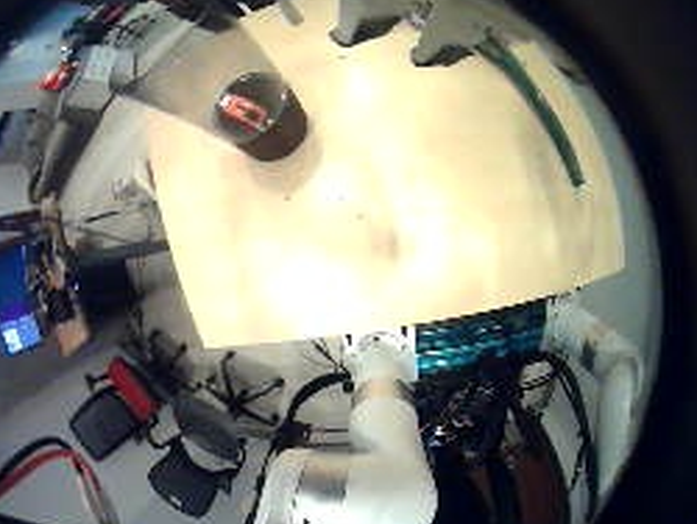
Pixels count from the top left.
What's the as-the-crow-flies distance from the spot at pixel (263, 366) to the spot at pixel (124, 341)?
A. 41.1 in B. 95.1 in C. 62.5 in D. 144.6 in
C

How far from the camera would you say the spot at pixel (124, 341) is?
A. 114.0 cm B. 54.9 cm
A

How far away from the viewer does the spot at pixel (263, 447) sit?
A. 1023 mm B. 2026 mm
A

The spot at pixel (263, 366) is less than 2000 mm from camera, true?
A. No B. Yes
B

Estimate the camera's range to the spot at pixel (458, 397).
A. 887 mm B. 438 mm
B

